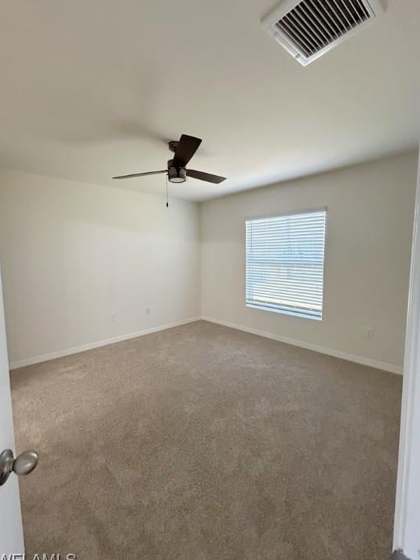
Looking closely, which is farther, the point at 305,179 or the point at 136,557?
the point at 305,179

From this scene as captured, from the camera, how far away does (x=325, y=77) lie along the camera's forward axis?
146 cm

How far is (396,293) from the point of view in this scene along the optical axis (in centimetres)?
282

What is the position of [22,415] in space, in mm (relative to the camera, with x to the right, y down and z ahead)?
(-1639, 1182, 2122)

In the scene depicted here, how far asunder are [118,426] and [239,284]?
9.71ft

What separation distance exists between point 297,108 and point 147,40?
111 centimetres

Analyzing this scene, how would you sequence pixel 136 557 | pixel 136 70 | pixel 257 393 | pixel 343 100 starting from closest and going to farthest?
pixel 136 557, pixel 136 70, pixel 343 100, pixel 257 393

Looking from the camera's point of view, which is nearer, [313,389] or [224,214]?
[313,389]

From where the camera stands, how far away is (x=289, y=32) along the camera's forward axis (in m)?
1.17

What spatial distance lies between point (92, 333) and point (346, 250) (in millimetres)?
3745

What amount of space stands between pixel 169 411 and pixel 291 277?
2.56 m

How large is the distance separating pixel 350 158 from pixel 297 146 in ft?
2.60

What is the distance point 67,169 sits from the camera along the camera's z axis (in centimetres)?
290

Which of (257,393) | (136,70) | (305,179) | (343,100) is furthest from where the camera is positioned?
(305,179)

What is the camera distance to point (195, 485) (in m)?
1.49

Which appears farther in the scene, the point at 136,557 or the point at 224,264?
the point at 224,264

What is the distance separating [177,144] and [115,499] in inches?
105

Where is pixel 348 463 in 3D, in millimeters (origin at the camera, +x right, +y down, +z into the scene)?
(920, 1217, 1654)

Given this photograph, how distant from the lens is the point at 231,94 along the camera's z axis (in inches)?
63.6

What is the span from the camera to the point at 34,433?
1.92 m

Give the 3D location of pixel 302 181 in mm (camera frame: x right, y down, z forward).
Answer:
(1308, -1393, 3459)

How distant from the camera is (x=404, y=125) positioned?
2.04 metres

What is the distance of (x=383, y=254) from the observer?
9.43ft
